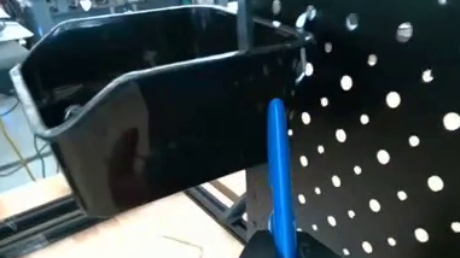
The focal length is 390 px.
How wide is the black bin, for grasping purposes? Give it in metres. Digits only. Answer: 0.106
